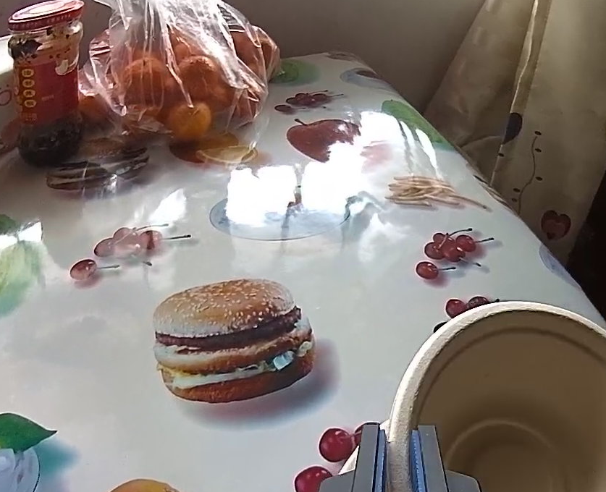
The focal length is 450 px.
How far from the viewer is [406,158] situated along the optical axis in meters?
0.424

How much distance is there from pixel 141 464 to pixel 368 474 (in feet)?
0.479

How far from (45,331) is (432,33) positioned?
696 millimetres

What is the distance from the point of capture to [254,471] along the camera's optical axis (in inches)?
7.74

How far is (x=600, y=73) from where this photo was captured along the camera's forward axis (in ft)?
1.413

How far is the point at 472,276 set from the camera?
12.72 inches

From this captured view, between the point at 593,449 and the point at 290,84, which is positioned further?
the point at 290,84

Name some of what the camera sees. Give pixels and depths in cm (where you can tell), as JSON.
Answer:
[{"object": "table", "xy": [106, 346], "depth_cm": 23.3}, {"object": "red-lidded jar", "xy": [45, 79]}, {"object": "curtain", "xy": [599, 21], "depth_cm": 40.3}, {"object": "beige paper bowl", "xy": [533, 419], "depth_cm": 16.3}]

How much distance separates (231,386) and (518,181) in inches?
18.30

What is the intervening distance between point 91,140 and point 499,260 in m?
0.380

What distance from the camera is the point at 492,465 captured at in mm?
158

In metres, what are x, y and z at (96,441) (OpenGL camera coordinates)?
(-0.110, -0.091, -0.193)

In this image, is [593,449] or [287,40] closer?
[593,449]

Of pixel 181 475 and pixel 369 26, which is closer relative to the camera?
pixel 181 475

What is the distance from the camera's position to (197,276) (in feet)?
0.923

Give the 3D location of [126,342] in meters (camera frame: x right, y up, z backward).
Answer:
(-0.103, -0.050, -0.238)

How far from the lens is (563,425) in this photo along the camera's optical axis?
6.18 inches

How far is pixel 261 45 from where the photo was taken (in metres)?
0.445
